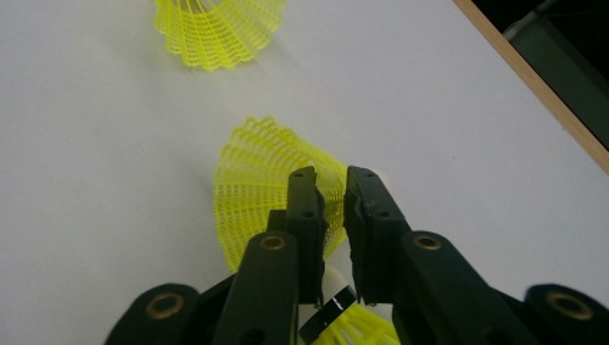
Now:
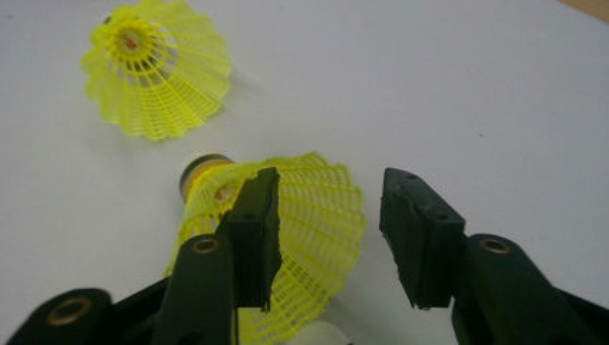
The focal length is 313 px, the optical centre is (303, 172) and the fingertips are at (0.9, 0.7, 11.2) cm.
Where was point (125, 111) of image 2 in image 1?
[168, 26]
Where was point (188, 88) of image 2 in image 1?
[226, 28]
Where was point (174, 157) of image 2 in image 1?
[201, 89]
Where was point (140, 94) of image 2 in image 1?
[180, 16]
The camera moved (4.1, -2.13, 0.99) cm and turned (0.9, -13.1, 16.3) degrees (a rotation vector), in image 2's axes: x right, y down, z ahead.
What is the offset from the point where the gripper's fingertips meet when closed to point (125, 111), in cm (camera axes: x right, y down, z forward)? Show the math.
Match in image 1: (168, 26)
Lens distortion: small
Without the rotation = (168, 26) rotated by (-0.9, 13.1, -16.3) degrees = (215, 73)
Parallax in x = 215 − 125 = 90 px
Pixels from centre = 215 − 303 = -88 px
Depth = (focal length × move right − pixels from centre × move ahead) / parallax = (313 × 4.1 − (-88) × 0.99) / 90 = (1283.3 − (-87.12)) / 90 = 1370.42 / 90 = 15.2 cm
Right of the camera = (x − centre x) × depth / focal length = (125 − 303) × 15.2 / 313 = -8.6 cm
Down from the camera = (y − centre y) × depth / focal length = (111 − 172) × 15.2 / 313 = -3.0 cm
From the fingertips = (right, down, depth) − fingertips = (-8.6, -3.0, 15.2) − (0.9, 0.7, 11.2) = (-9.5, -3.7, 4.0) cm
Between the fingers? no
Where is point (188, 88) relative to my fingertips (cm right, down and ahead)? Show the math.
Match in image 1: (226, 28)
Lens distortion: small
Without the rotation = (226, 28) rotated by (-0.9, 13.1, -16.3) degrees = (264, 56)
Parallax in x = 264 − 188 = 76 px
Pixels from centre = 264 − 303 = -39 px
Depth = (focal length × move right − pixels from centre × move ahead) / parallax = (313 × 4.1 − (-39) × 0.99) / 76 = (1283.3 − (-38.61)) / 76 = 1321.91 / 76 = 17.4 cm
Right of the camera = (x − centre x) × depth / focal length = (188 − 303) × 17.4 / 313 = -6.4 cm
Down from the camera = (y − centre y) × depth / focal length = (88 − 172) × 17.4 / 313 = -4.7 cm
From the fingertips = (right, down, depth) − fingertips = (-6.4, -4.7, 17.4) − (0.9, 0.7, 11.2) = (-7.3, -5.4, 6.2) cm
Between the fingers? no
